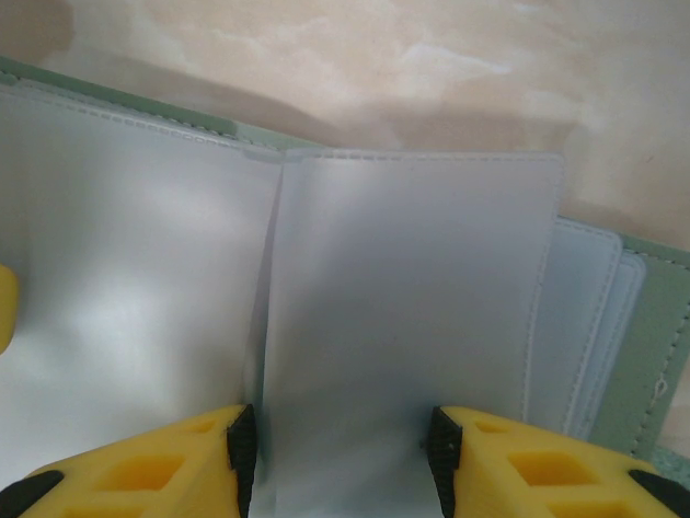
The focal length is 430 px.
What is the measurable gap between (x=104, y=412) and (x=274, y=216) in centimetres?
5.8

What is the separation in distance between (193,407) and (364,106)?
74mm

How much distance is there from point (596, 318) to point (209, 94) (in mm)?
94

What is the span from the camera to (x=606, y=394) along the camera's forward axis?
9.3 cm

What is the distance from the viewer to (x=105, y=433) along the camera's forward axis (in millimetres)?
95

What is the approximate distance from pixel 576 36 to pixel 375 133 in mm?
44

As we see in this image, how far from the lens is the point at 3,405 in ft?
0.315

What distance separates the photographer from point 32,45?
0.301 ft

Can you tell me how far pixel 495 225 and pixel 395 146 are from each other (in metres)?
0.026

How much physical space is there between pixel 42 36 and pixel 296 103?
0.185 ft

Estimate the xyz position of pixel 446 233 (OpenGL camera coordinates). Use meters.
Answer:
(0.020, 0.005, -0.086)

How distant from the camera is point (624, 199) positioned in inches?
3.51

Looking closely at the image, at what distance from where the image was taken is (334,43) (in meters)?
0.088

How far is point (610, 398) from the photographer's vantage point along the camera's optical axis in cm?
9.3

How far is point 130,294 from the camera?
0.090 meters

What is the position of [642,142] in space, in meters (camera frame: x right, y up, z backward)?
(0.061, 0.024, -0.088)

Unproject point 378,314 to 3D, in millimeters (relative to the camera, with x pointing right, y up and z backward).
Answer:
(7, -11, -88)

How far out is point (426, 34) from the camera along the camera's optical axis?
8.7cm
